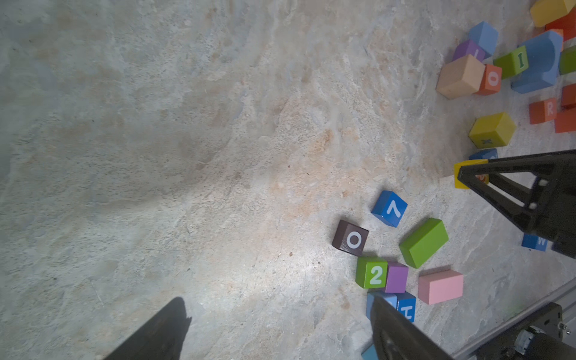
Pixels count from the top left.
Which of the pink block near (441, 286) or the cube near (463, 73) leaves more empty space between itself and the bottom of the image?
Answer:
The cube.
If the pink block near (441, 286) were slid straight up to the top edge of the photo, would it still be in the right half?
Answer:
Yes.
